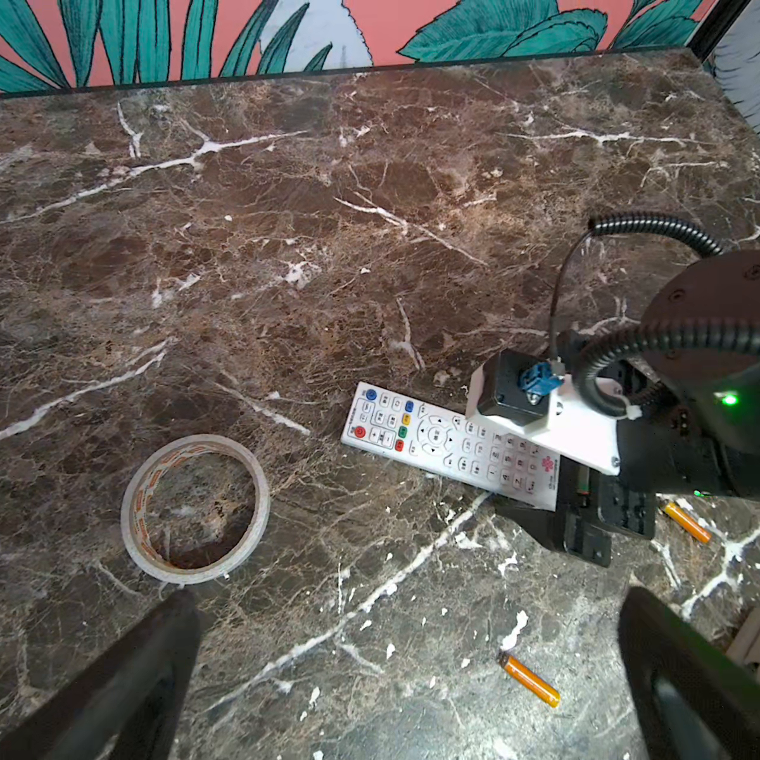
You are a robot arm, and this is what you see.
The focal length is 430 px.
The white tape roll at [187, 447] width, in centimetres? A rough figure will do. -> 9 centimetres
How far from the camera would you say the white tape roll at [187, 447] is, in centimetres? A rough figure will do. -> 30 centimetres
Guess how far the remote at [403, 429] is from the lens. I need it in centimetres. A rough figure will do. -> 34 centimetres
